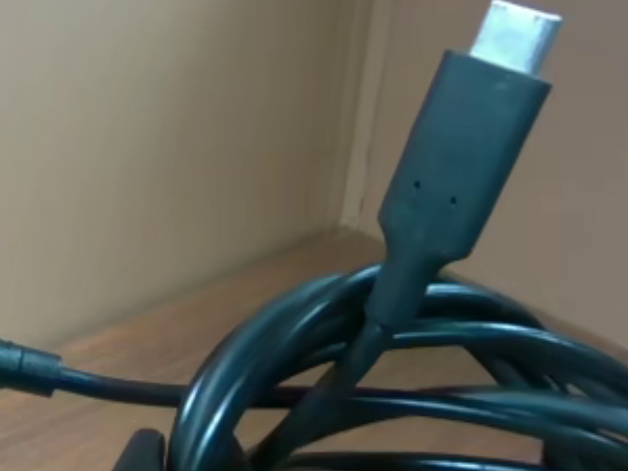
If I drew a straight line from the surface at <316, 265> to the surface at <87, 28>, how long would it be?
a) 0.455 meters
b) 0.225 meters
a) 0.455 meters
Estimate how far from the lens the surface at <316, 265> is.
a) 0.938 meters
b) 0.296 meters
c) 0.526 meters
a) 0.938 meters
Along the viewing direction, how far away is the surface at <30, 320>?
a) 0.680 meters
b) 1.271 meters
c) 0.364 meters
a) 0.680 meters
